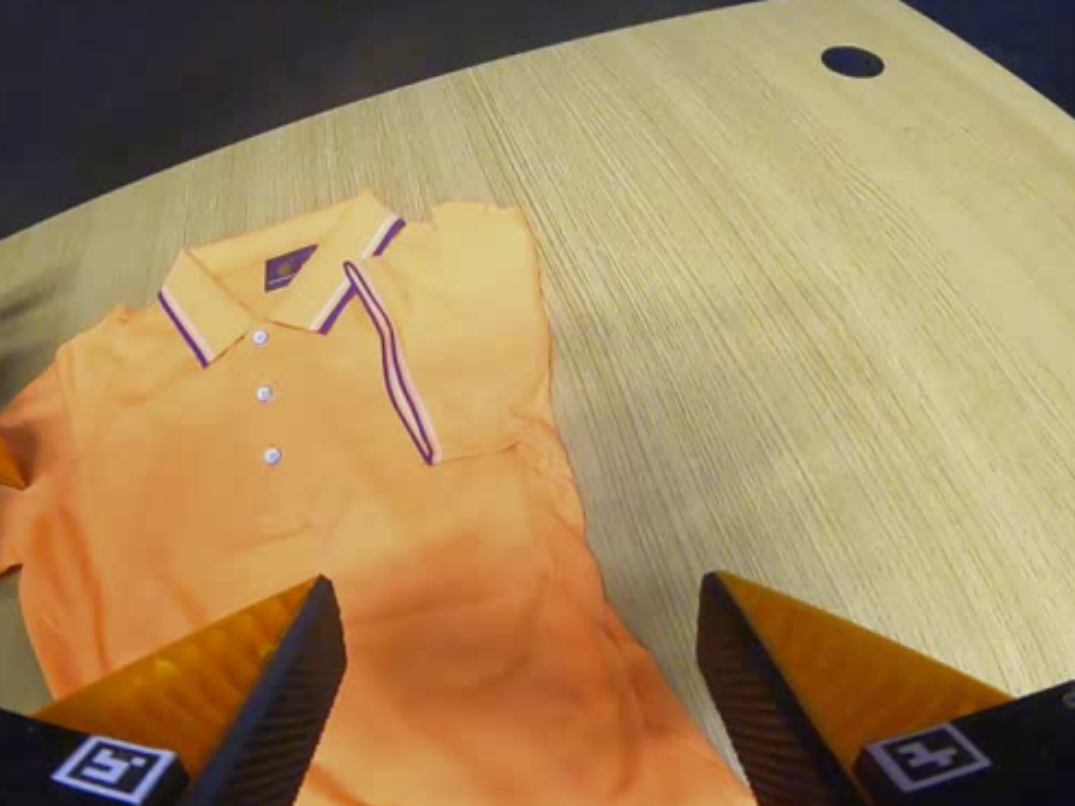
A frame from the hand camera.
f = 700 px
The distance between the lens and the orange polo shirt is 13.9 in.
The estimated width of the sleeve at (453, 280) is 3.5 in.
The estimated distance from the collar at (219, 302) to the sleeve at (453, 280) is 6.2 in.
